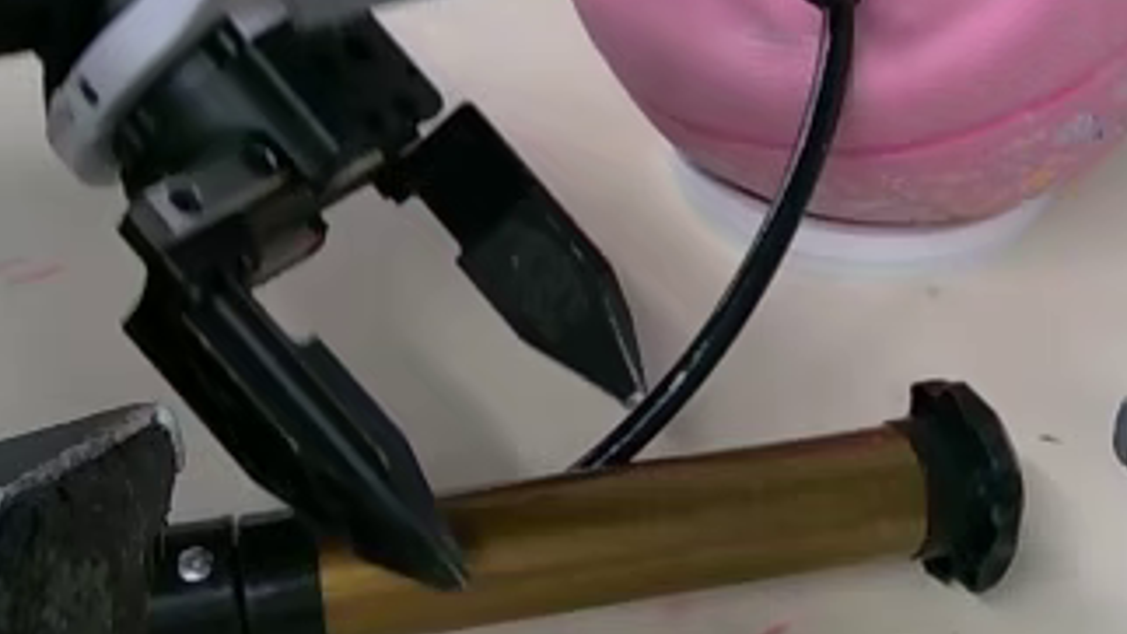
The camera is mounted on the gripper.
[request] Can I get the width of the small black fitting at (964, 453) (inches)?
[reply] 0.8 in
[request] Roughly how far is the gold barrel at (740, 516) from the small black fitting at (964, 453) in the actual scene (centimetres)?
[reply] 5.0 cm
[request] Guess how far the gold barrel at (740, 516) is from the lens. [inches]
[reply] 11.2 in
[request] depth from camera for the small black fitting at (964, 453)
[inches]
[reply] 11.5 in
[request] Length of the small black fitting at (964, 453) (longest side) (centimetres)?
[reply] 4.5 cm
